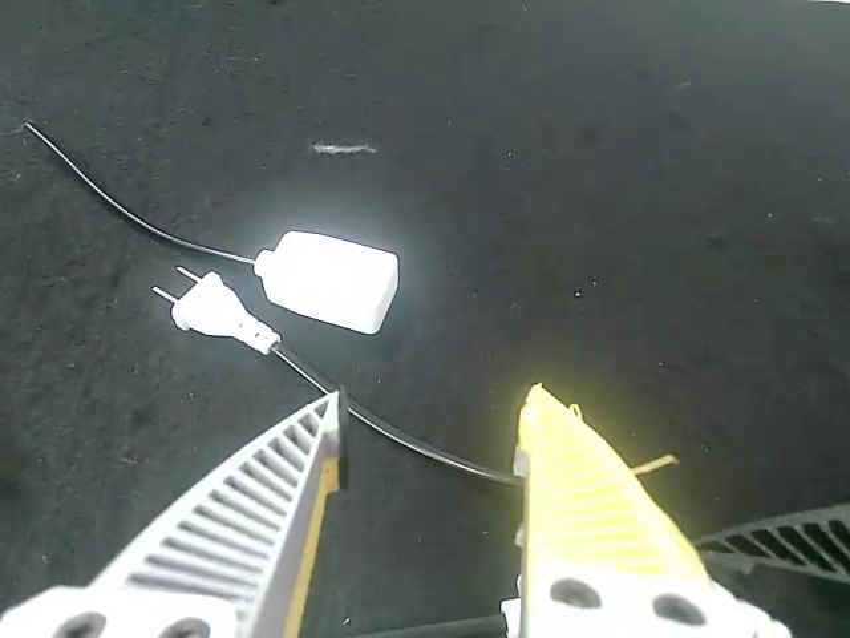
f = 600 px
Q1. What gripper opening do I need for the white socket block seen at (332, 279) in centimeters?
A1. 3.3 centimetres

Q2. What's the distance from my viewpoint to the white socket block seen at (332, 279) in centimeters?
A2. 23.2 centimetres

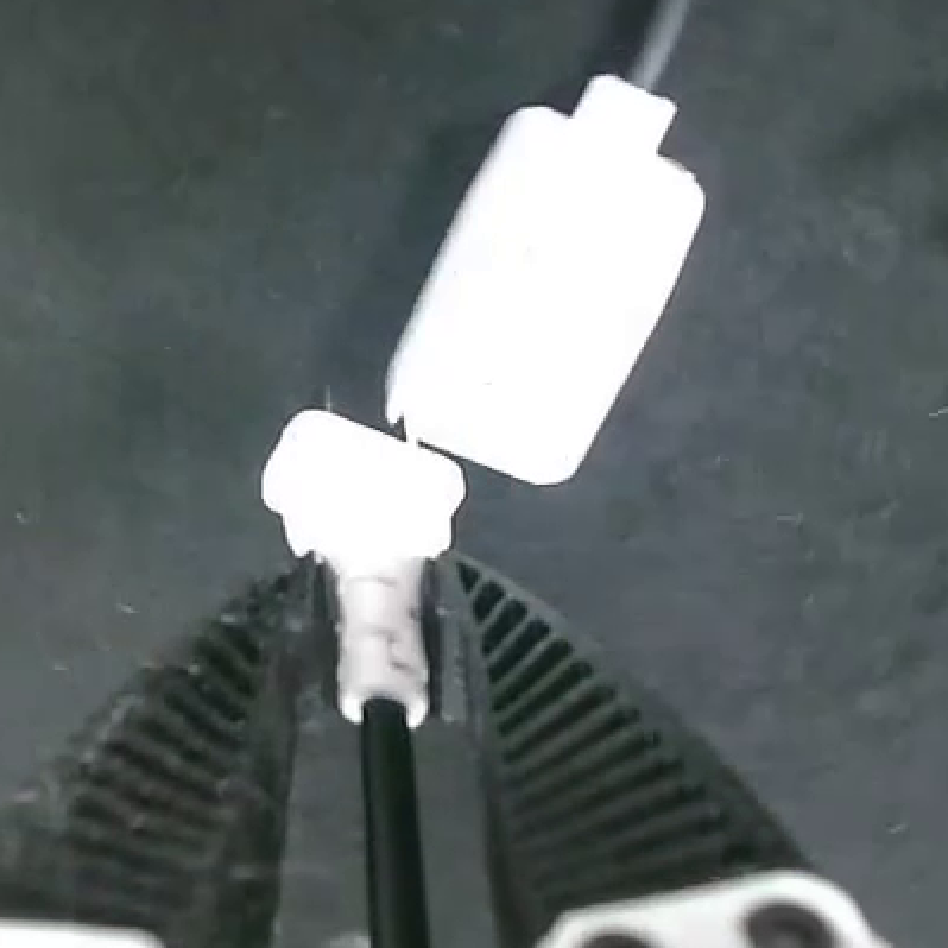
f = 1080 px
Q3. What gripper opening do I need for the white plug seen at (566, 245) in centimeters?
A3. 3.2 centimetres

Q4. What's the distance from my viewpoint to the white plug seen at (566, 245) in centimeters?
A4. 15.0 centimetres

